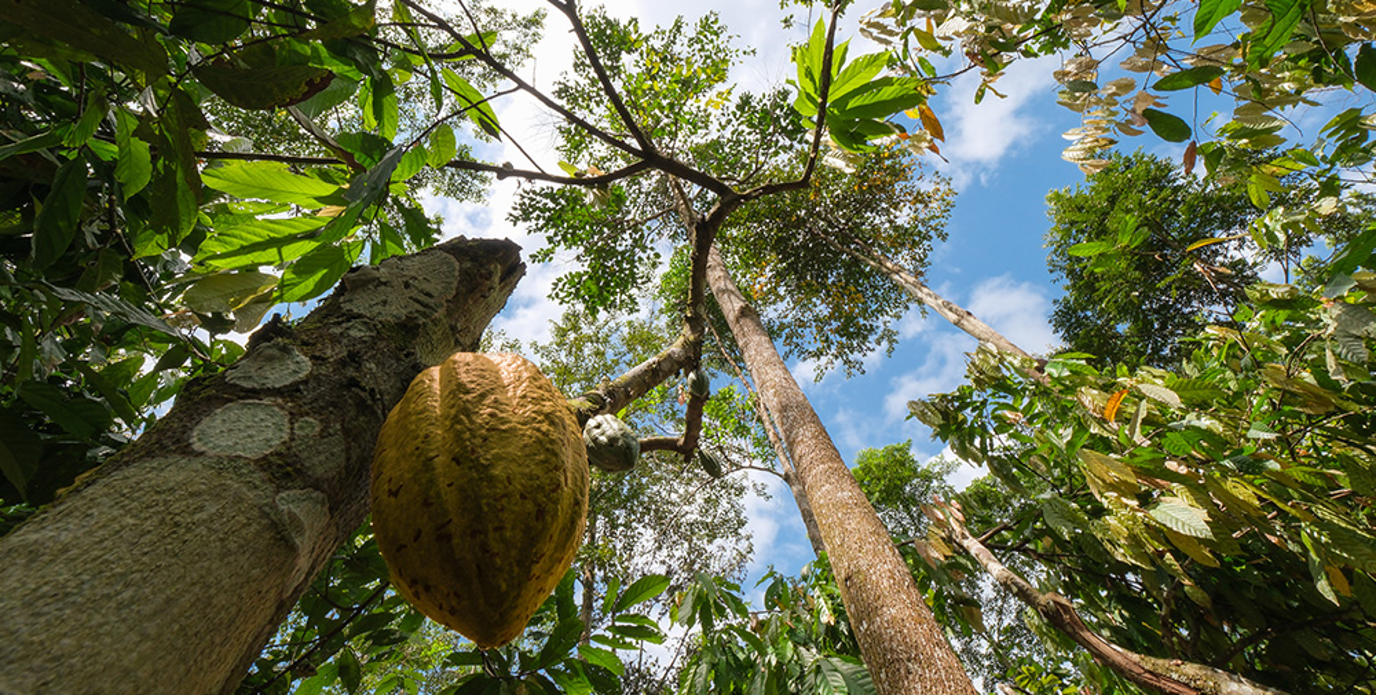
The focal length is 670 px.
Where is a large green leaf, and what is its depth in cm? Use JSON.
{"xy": [271, 185], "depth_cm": 118.6}
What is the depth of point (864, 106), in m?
1.468
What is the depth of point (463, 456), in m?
1.053
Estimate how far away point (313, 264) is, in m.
1.182
